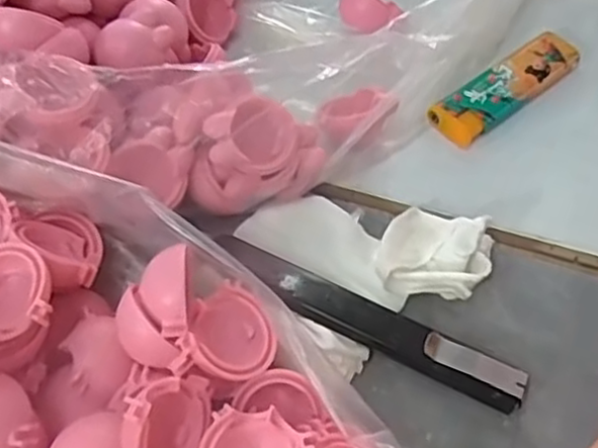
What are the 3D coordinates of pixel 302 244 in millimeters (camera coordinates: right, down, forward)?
(1, 8, 269)

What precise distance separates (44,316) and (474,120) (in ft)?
0.606

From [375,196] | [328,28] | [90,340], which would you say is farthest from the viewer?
[328,28]

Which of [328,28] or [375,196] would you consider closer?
[375,196]

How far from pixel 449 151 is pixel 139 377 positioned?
6.23 inches

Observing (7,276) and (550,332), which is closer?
(7,276)

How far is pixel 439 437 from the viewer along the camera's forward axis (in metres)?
0.233

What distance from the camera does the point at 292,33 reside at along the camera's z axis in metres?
0.325

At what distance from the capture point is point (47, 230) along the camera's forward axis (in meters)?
0.250

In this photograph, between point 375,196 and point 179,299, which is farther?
point 375,196

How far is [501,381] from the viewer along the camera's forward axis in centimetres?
23.1

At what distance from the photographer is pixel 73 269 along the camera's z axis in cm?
23.0

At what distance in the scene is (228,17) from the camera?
0.328 metres

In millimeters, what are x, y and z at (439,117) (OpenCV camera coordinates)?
(60, -45, 296)

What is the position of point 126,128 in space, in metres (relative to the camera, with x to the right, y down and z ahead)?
(-0.066, -0.037, 0.273)

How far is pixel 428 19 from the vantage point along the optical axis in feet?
0.935

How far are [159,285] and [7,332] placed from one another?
1.76 inches

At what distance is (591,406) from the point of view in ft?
0.776

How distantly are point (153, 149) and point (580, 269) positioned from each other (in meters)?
0.169

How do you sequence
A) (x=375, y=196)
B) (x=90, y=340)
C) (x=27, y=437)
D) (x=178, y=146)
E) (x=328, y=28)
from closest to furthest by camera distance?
(x=27, y=437) → (x=90, y=340) → (x=178, y=146) → (x=375, y=196) → (x=328, y=28)

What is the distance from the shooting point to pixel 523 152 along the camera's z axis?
0.299m

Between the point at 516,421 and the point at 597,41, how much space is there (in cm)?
19.6

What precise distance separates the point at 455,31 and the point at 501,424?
0.158m
